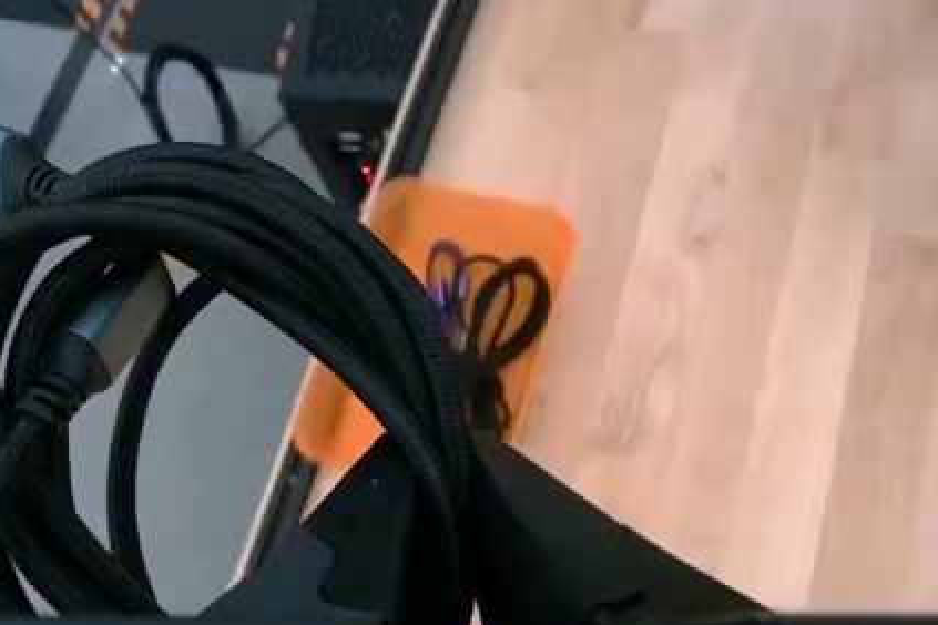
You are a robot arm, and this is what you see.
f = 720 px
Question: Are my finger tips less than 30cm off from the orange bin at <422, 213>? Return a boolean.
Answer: False

